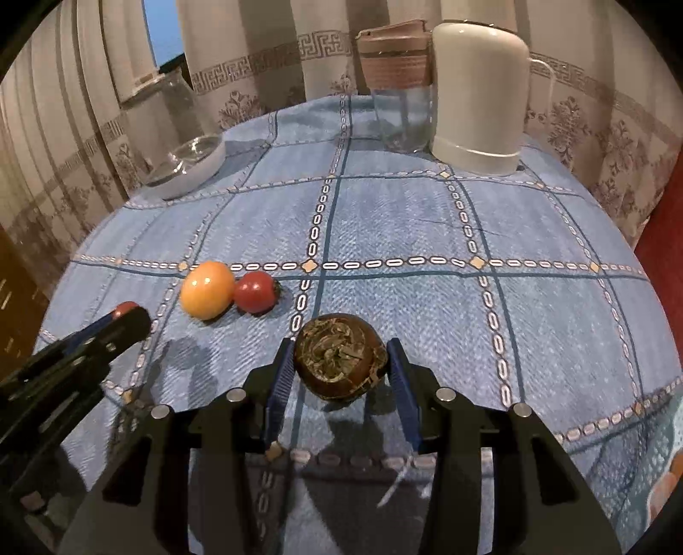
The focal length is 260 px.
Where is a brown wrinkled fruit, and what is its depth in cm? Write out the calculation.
Position in the image: (340, 355)
Edge pixels: (302, 380), (374, 331)
Apparent span = √((374 - 302)² + (380 - 331)²) = 87 px
Physical span ≈ 3.8 cm
Depth = focal length × physical span / apparent span = 260 × 3.8 / 87 = 11.4 cm
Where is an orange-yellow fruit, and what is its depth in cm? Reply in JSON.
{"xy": [207, 291], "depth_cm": 16.0}
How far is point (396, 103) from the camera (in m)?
0.280
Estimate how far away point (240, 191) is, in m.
0.287
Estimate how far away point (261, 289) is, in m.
0.163
